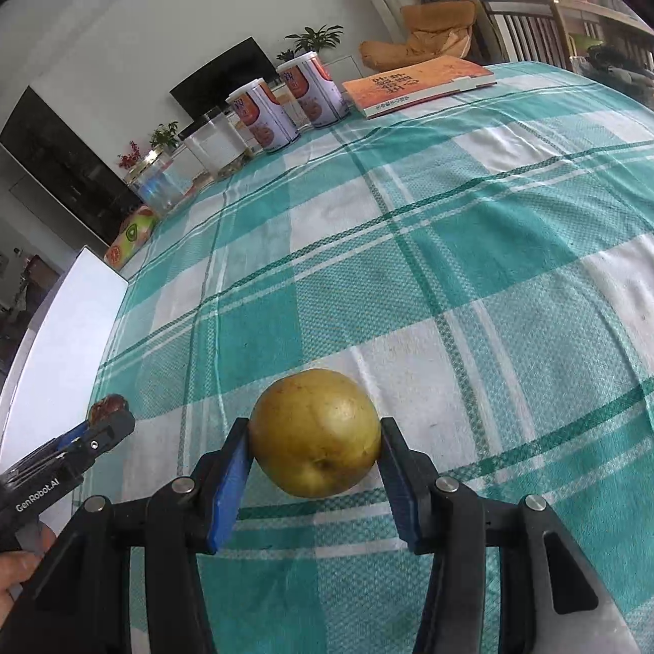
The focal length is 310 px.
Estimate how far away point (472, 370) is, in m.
0.126
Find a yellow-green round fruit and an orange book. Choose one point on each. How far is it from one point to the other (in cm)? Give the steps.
Yellow-green round fruit: pixel (315, 430), depth ≈ 9.4 cm
Orange book: pixel (379, 94), depth ≈ 30.7 cm
Offset across the image ≈ 37.4 cm
Depth offset = 30.7 − 9.4 = 21.3 cm
Distance = √(offset across the image² + depth offset²) = √(37.4² + 21.3²) = 43.0 cm
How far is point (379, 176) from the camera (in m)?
0.235
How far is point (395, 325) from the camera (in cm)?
15.8
